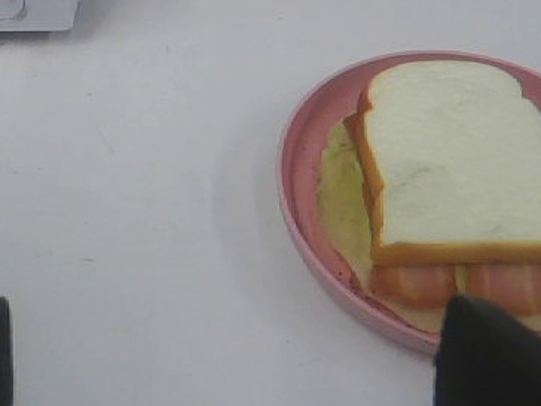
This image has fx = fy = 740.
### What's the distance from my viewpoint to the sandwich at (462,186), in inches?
15.4 in.

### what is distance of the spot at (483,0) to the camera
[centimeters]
57.1 cm.

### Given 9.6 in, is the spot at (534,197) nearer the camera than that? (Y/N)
N.

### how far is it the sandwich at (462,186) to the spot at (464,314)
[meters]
0.288 m.

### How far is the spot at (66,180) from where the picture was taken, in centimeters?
45.0 cm.

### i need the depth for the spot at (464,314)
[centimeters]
11.3 cm.

